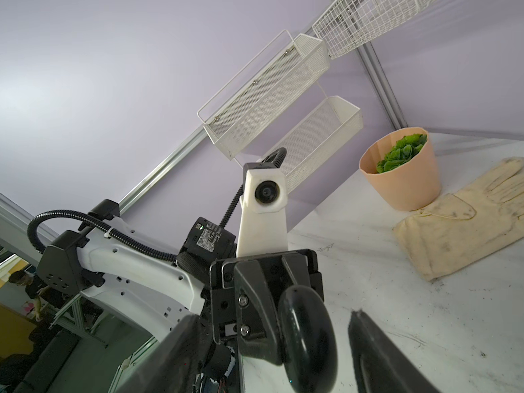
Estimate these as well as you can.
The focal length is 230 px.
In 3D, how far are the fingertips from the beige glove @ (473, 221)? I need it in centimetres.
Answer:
44.5 centimetres.
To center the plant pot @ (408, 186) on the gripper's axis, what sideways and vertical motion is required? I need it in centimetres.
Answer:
27.0 centimetres to the right, then 9.6 centimetres down.
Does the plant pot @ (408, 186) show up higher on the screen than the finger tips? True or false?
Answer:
True.
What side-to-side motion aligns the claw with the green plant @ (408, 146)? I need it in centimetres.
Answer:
26.4 centimetres to the right.
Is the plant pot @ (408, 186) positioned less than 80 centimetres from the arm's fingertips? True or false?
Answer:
True.
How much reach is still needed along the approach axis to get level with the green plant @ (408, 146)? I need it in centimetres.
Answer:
35.6 centimetres.
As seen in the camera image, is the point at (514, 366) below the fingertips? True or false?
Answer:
True.
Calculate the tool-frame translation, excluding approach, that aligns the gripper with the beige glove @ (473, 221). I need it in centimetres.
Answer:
34.4 centimetres to the right, then 12.1 centimetres down.
